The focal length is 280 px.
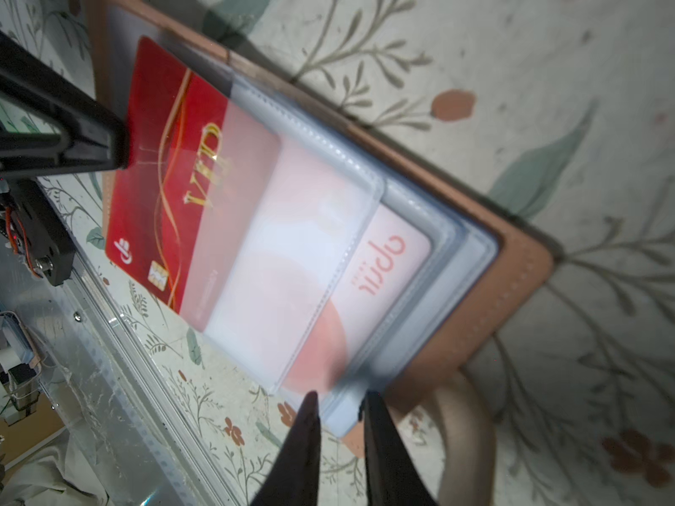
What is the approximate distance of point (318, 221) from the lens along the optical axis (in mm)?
81

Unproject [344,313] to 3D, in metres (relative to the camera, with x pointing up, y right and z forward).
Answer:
(-0.017, 0.002, 0.088)

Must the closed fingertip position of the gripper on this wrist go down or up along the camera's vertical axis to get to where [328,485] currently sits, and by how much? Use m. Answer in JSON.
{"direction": "down", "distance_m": 0.059}

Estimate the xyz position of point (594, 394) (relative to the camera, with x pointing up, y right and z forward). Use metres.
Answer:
(-0.032, 0.063, 0.068)

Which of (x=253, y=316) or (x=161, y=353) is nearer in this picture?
(x=253, y=316)

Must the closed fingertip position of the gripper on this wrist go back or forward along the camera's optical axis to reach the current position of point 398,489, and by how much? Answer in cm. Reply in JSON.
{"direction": "back", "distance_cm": 3.7}

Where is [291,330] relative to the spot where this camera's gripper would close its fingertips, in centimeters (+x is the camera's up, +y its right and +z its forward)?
(2.3, -1.7, 0.5)

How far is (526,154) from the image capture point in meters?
0.060

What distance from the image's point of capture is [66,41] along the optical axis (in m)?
0.137

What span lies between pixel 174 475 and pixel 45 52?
0.319 m

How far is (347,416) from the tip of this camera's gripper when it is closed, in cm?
1.1

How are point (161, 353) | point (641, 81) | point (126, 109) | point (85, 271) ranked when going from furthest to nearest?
1. point (85, 271)
2. point (161, 353)
3. point (126, 109)
4. point (641, 81)

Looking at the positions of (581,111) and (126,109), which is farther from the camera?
(126,109)

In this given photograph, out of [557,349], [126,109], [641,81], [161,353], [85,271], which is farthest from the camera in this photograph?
[85,271]

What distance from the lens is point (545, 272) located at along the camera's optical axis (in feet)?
0.209

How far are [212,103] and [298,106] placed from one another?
2.6 centimetres

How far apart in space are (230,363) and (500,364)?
13.0 cm

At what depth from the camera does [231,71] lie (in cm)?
8.3

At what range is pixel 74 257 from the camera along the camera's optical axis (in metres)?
0.229

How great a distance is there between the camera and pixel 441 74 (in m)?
0.063

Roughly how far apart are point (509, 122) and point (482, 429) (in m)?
0.078

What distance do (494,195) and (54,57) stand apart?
21.7 centimetres

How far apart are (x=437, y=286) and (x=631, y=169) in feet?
0.143

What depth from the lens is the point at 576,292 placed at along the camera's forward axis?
0.063 m

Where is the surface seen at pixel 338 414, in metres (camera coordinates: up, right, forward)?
(-0.055, 0.000, 0.105)

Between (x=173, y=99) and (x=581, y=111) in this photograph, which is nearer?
(x=581, y=111)

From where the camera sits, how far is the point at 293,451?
69 millimetres
